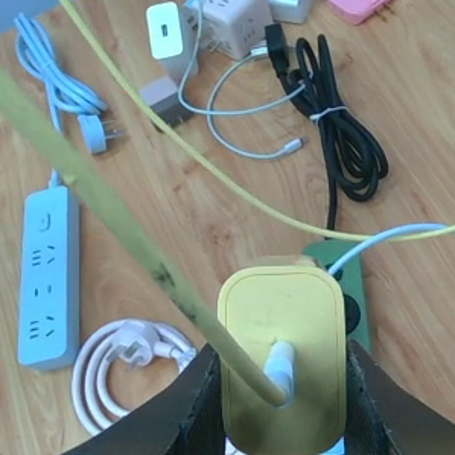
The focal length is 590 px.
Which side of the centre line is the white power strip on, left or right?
left
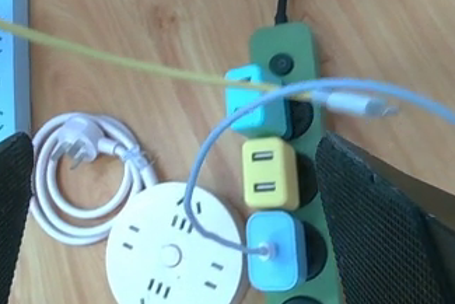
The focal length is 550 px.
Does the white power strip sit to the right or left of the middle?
left
